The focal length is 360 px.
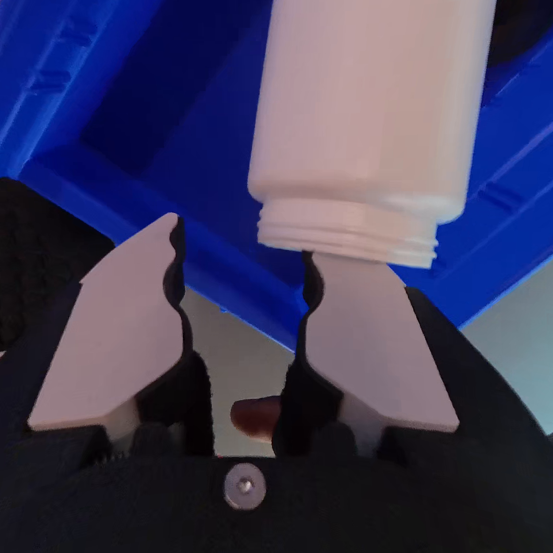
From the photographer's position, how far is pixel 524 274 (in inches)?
6.62

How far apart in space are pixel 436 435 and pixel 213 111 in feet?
0.649

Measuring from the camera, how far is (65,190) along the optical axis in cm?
16.9

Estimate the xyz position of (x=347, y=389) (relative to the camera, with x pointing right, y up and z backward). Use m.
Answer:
(0.013, -0.020, -0.072)

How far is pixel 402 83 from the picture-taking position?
9.8 cm

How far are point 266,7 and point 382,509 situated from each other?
0.219 metres

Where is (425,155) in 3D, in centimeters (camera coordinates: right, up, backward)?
(4.1, 3.5, -10.2)

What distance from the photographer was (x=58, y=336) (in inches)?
2.92

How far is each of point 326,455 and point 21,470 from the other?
0.048 meters

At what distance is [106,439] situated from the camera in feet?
0.210

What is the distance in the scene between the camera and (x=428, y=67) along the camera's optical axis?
0.098 m

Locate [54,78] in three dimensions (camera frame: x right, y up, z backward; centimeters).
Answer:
(-9.2, 8.2, -13.1)

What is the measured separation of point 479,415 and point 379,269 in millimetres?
43

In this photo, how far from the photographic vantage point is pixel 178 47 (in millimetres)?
183

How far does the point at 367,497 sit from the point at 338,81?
98mm

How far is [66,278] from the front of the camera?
22.8cm

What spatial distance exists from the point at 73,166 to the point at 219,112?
0.090m

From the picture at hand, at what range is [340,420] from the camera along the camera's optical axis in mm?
72
